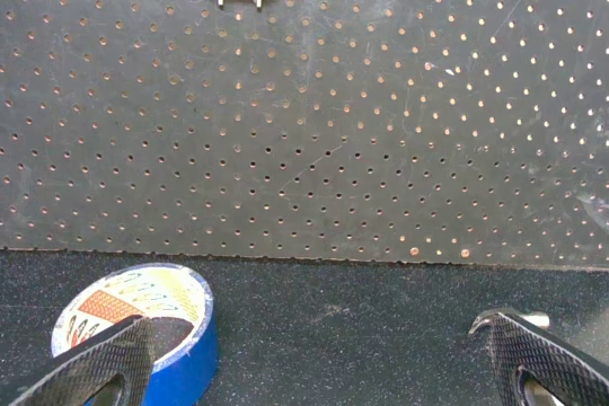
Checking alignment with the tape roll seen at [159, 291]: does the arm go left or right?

Left, that's it.

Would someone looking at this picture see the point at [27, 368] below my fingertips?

Yes.

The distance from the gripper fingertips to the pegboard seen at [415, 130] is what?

Estimated at 25.0 centimetres.

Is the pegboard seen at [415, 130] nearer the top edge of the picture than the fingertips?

Yes.

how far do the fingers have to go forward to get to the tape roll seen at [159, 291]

Approx. 13.1 centimetres.

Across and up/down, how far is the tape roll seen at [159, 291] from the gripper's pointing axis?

You'd move 12.1 centimetres left and 10.8 centimetres down.

